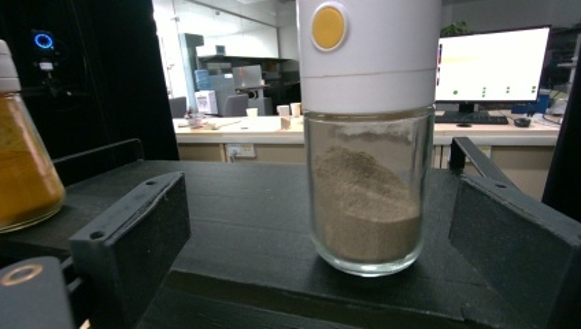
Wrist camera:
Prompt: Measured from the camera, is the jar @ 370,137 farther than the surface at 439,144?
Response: nope

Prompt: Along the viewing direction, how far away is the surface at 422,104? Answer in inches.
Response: 4.9 in

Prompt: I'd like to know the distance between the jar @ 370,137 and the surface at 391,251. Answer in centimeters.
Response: 5.6 cm

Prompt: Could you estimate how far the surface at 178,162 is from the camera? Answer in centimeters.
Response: 38.5 cm

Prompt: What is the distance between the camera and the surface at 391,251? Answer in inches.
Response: 5.5 in

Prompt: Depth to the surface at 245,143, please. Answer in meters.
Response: 1.658 m

